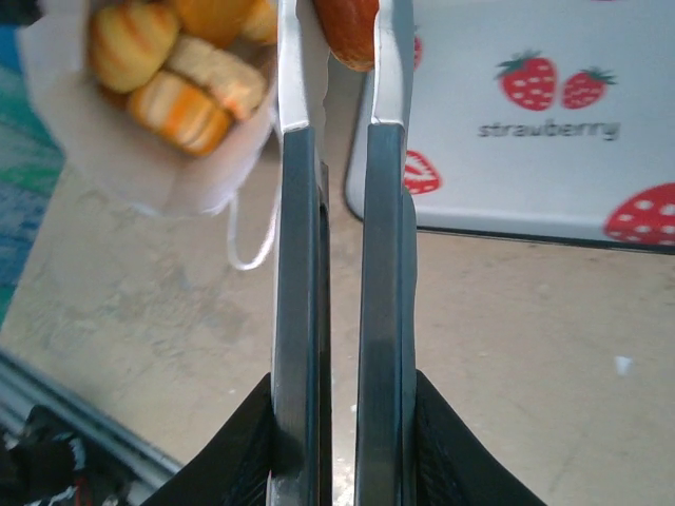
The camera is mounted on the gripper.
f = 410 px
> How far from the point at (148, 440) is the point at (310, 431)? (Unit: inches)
18.6 in
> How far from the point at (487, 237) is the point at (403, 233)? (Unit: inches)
11.7 in
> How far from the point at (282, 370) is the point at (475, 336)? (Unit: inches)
11.8 in
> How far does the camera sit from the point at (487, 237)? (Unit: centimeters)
35.7 cm
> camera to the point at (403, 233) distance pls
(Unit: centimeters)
8.4 cm
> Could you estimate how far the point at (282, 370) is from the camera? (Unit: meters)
0.080 m
